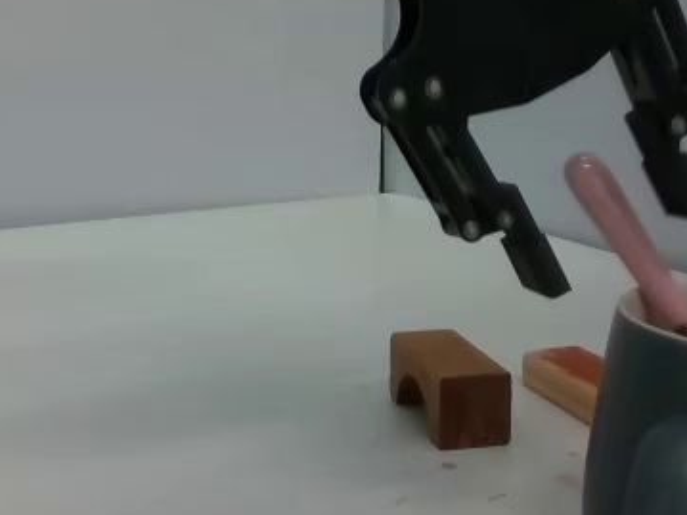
[request] Where along the depth axis is the pink spoon at (630,242), counting from the camera?
A) 51.1 cm
B) 34.0 cm
[reply] B)
[request] Straight-line distance, the pink spoon at (630,242) to the spot at (666,20)?
A) 11.6 cm
B) 6.4 cm
[reply] B)
[request] Checking: how far is the spot at (18,104) from my camera right now?
A) 53.6 cm
B) 83.0 cm
C) 34.6 cm
D) 128.5 cm
[reply] B)
[request] What distance separates the spot at (18,458) from the camera?
A) 44.1 cm
B) 26.5 cm
[reply] A)
